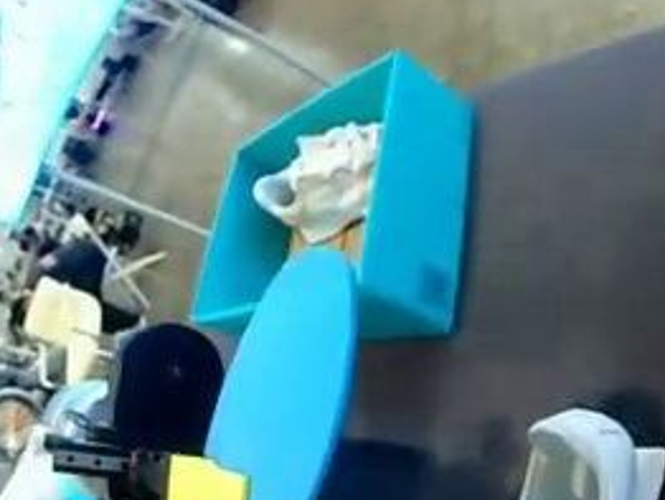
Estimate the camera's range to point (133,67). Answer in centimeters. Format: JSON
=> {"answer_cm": 679}
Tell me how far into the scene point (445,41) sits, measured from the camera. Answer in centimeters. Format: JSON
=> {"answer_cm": 220}
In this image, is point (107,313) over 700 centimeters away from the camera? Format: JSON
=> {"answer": false}
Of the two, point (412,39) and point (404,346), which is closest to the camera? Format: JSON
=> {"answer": "point (404,346)"}
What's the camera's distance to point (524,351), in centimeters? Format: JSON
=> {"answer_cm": 48}
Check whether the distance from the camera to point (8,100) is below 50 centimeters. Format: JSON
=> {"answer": false}
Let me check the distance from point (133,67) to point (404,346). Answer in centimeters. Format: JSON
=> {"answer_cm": 733}
